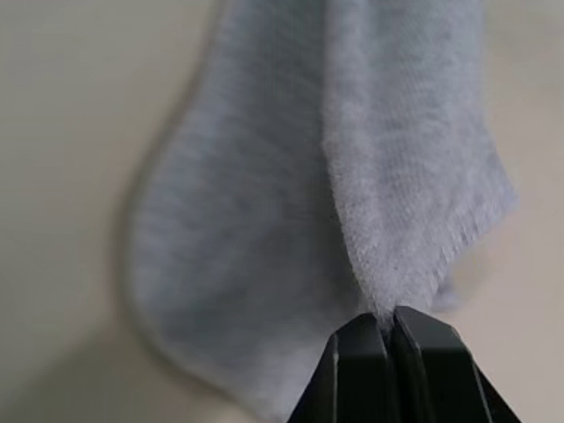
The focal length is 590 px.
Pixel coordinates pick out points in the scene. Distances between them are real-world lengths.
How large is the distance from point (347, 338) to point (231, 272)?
1.73 inches

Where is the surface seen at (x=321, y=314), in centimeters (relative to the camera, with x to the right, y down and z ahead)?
(0.8, 2.1, 11.9)

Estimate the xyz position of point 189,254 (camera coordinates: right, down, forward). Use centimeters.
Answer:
(-1.9, 0.9, 12.5)

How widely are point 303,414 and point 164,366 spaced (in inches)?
2.07

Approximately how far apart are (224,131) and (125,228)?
0.112 ft

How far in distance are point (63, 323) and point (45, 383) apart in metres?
0.01

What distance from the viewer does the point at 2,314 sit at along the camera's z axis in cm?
10.9

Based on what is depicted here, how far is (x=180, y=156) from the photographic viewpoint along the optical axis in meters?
0.14

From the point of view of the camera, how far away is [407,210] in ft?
0.41

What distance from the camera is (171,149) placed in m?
0.14

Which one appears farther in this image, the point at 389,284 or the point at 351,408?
the point at 389,284

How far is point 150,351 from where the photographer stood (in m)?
0.11

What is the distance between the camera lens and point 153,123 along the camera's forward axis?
0.13 m

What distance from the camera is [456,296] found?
0.12 metres

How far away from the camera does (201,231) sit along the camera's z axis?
0.417ft

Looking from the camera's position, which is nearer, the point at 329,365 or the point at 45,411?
the point at 329,365

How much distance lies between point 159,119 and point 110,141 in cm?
1.2

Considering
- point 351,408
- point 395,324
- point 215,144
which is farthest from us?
point 215,144

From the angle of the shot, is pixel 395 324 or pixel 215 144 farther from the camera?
pixel 215 144

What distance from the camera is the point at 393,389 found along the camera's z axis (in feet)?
0.23

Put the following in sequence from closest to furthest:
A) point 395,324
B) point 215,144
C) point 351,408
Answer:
point 351,408
point 395,324
point 215,144

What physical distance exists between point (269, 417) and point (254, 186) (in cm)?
4.9

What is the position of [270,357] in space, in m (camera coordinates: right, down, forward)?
(-0.002, 0.030, 0.118)
